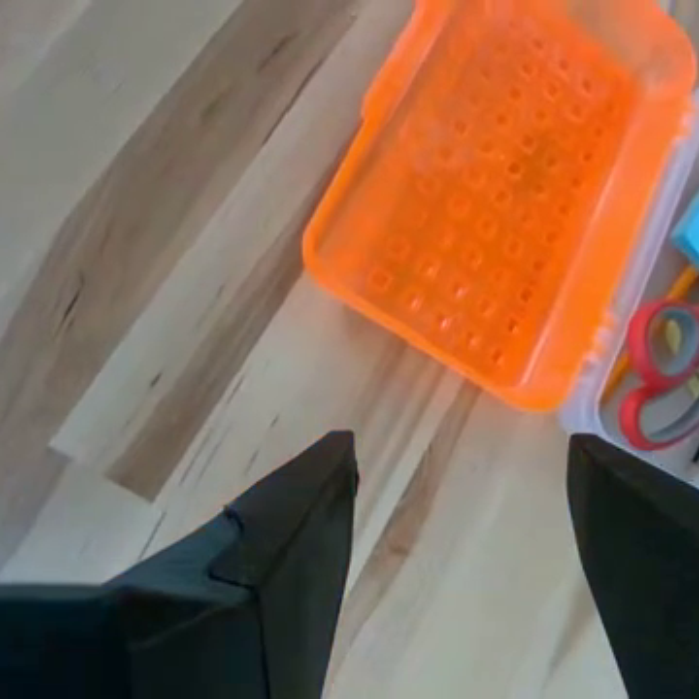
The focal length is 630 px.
Operator: What's the approach-axis offset to the orange lid from the fingertips? No need to be exact. Tell me briefly.
Robot: 218 millimeters more.
Operator: how far is the orange lid off the gripper centerline, left or right? No need to be exact. Tell me briefly.
Robot: That's 30 millimeters right.
Operator: Where is the orange lid vertically relative to where my hand is pointing, in the wrist camera image? No need to be exact. Tell me briefly.
Robot: Approximately 25 millimeters up.
